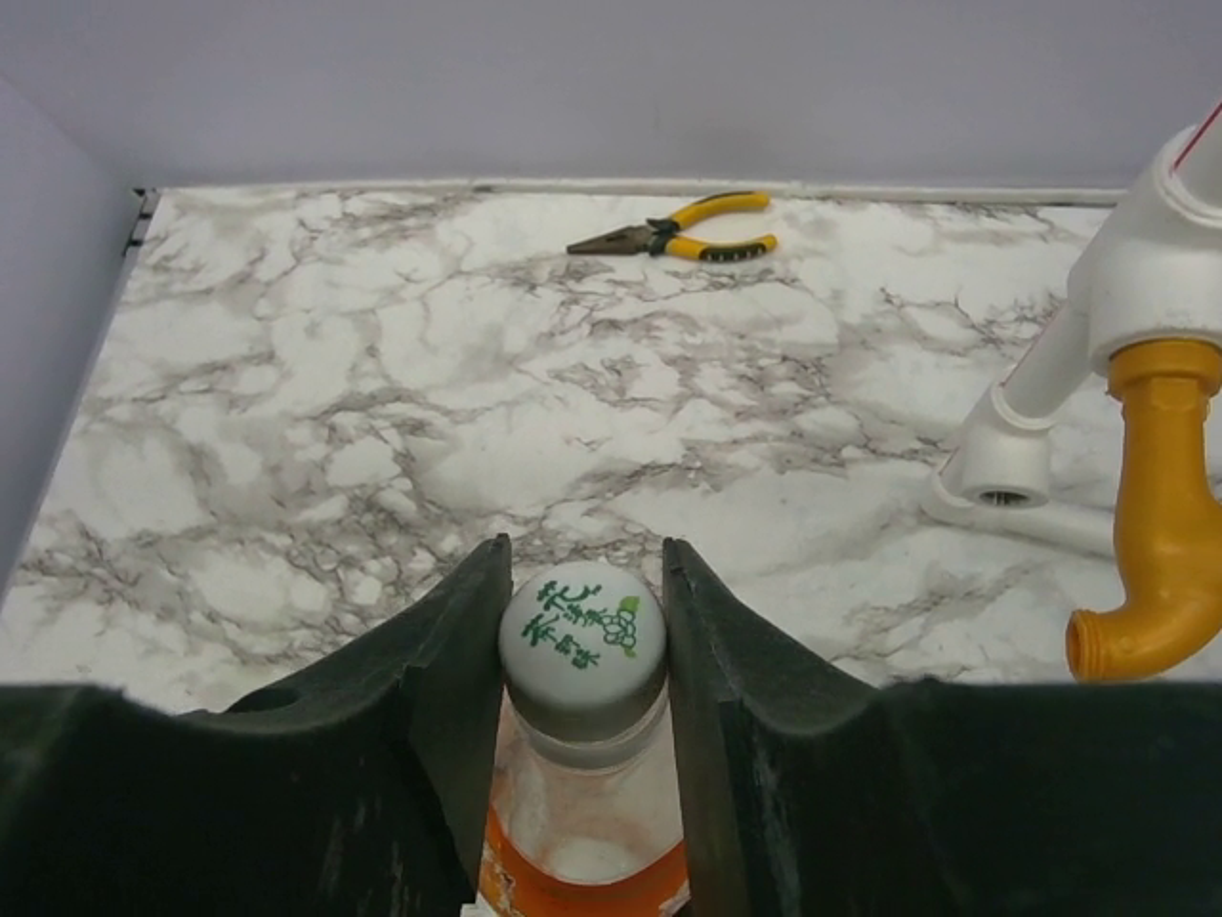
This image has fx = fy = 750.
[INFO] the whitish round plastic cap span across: 2.7 centimeters
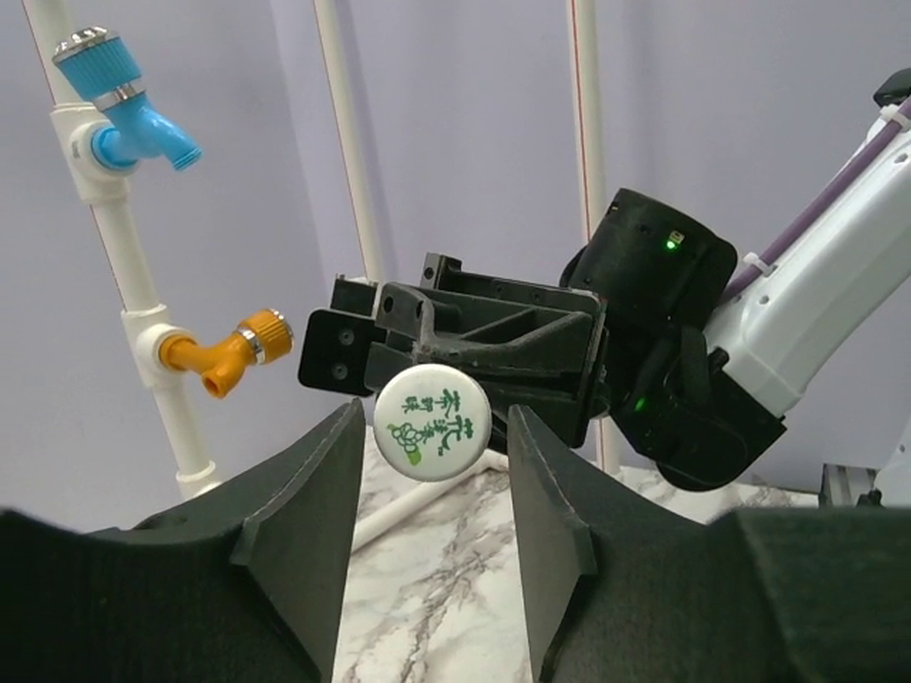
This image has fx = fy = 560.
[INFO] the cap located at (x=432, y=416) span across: 2.9 centimeters
